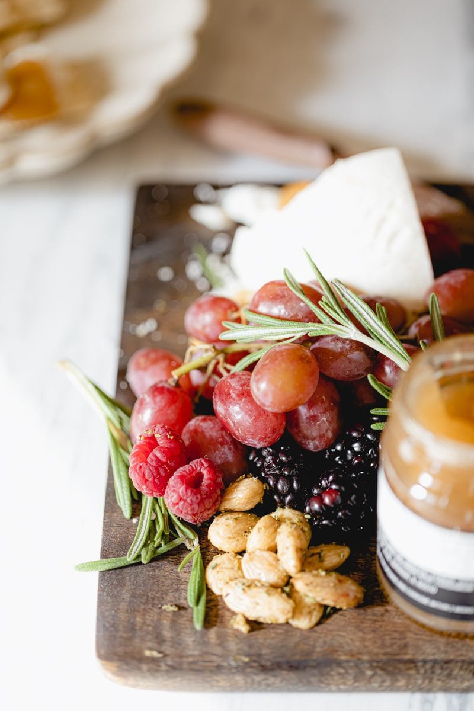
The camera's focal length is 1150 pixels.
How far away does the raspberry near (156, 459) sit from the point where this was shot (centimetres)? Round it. about 35 cm
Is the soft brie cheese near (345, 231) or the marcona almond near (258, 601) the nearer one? the marcona almond
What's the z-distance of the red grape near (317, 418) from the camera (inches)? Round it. about 14 in
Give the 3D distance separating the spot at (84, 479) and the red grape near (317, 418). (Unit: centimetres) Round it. about 11 cm
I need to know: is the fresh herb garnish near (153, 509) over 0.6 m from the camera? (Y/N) N
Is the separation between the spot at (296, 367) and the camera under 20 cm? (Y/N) N
